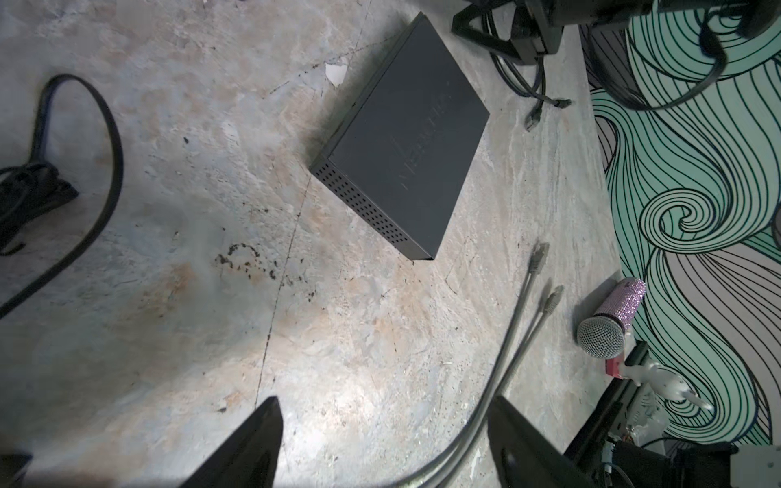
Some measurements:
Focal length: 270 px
1. aligned with the perforated box at (394, 160) within 2 centimetres? Yes or no?
no
2. I need the approach-axis distance from the fingertips to the microphone. Give it in cm.
20.8 centimetres
3. does the gripper need to shift right to line up with the microphone
Yes or no?
yes
4. if the hand moves 30 centimetres straight ahead, does it still fall short of the perforated box at (394, 160)
Yes or no?
no
